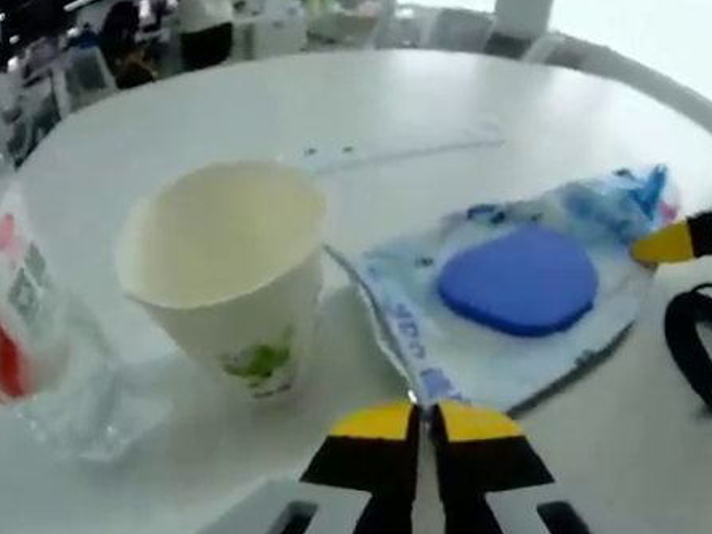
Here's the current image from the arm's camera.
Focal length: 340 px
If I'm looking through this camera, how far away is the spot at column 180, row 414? 0.127 meters
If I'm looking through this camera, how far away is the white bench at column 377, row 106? 0.394 meters
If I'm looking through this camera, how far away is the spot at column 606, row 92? 0.797 meters
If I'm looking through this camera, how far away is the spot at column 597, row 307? 0.155 meters
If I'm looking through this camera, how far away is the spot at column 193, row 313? 0.078 meters
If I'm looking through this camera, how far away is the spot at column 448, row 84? 0.516 meters
